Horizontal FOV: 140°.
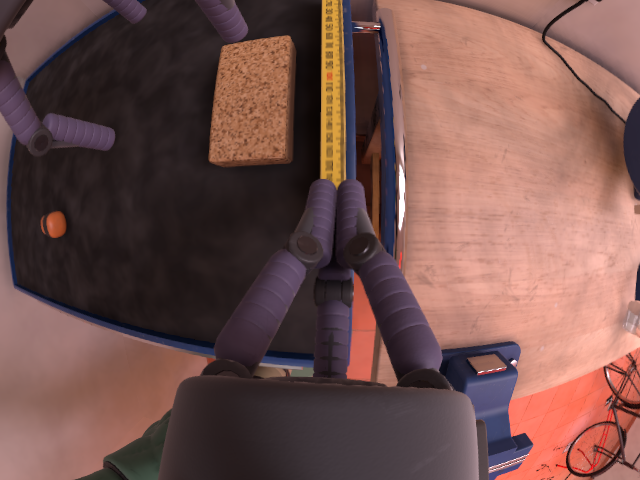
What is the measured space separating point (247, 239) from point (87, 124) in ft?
0.502

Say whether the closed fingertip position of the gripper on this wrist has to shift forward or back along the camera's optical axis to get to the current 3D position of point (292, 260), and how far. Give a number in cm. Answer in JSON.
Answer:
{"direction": "back", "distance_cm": 4.3}

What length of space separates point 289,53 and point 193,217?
0.164 metres

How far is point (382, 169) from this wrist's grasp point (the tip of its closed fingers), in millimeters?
209

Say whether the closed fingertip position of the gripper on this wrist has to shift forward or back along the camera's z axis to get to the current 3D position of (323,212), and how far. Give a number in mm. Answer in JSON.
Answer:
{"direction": "back", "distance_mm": 19}

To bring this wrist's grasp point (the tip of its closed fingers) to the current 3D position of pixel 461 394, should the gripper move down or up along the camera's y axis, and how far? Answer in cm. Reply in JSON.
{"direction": "down", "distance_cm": 4.8}

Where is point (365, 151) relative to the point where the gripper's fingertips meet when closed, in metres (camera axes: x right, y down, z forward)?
(0.161, -0.312, 0.794)

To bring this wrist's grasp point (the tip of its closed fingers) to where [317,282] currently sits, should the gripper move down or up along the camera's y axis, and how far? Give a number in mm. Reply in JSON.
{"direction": "down", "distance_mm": 34}

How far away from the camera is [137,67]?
208 mm

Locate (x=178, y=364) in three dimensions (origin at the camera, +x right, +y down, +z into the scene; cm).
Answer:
(-63.1, 55.6, 95.8)

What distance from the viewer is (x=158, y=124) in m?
0.212

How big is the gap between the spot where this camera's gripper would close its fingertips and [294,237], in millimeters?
44

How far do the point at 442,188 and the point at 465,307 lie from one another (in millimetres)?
150

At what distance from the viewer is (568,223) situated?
0.846 feet

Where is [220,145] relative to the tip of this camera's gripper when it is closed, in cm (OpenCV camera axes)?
(-8.4, -5.6, 5.2)

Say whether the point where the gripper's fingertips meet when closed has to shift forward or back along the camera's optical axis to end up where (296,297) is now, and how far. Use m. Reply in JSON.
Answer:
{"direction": "forward", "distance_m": 0.089}

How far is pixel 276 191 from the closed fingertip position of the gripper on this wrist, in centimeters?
9.5

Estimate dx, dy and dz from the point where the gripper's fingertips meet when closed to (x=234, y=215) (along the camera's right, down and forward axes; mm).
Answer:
(-81, -5, 86)

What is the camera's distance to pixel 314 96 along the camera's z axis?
19.8 centimetres

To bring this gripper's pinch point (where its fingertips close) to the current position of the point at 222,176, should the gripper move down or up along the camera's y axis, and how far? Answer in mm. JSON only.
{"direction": "up", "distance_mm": 39}
